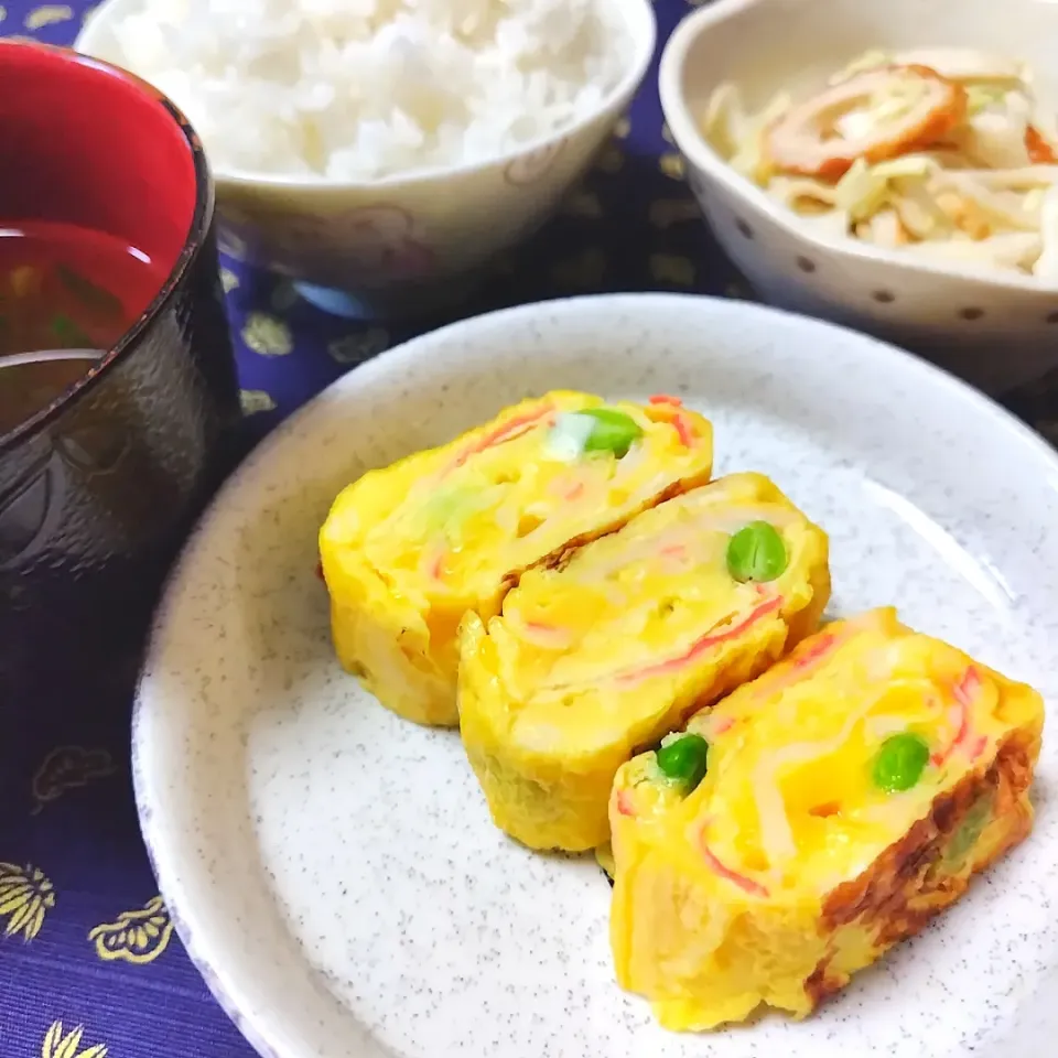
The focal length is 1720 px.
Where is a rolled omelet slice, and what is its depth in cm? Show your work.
Position in the image: (814, 821)
Edge pixels: (619, 973), (1006, 679)
Size in pixels = sqrt((1006 - 619)^2 + (973 - 679)^2) = 486 px
True size ≈ 6.3 cm
Depth = focal length * true size / size in pixels = 1720 * 6.3 / 486 = 22.3 cm
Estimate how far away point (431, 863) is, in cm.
24.0
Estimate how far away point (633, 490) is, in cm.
25.9
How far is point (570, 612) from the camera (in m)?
0.244
